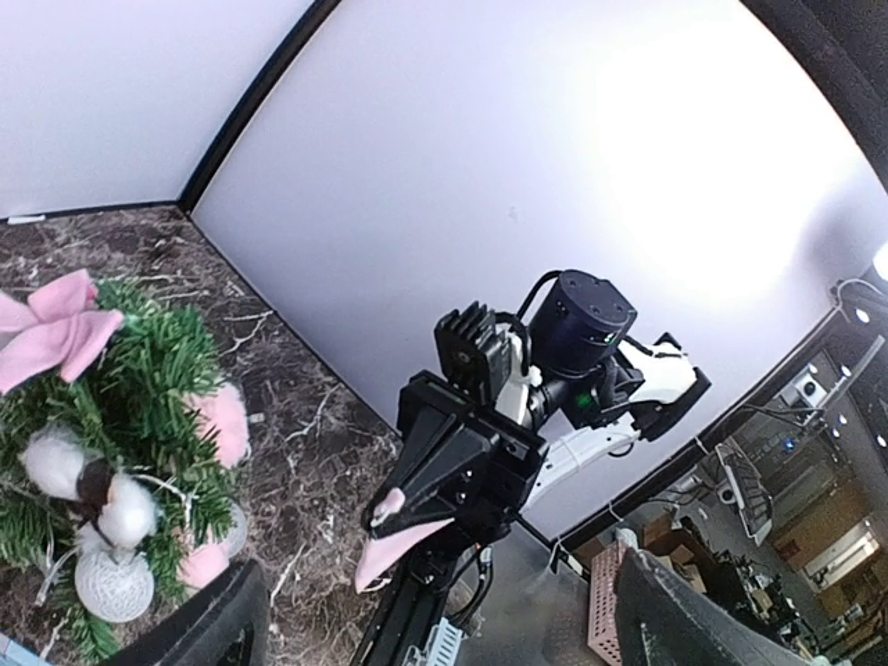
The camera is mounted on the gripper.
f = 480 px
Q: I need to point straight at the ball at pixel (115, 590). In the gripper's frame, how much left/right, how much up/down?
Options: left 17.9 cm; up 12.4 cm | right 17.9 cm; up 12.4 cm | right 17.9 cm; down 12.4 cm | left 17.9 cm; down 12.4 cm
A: left 17.9 cm; down 12.4 cm
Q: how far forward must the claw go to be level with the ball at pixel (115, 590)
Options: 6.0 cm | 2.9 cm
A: 6.0 cm
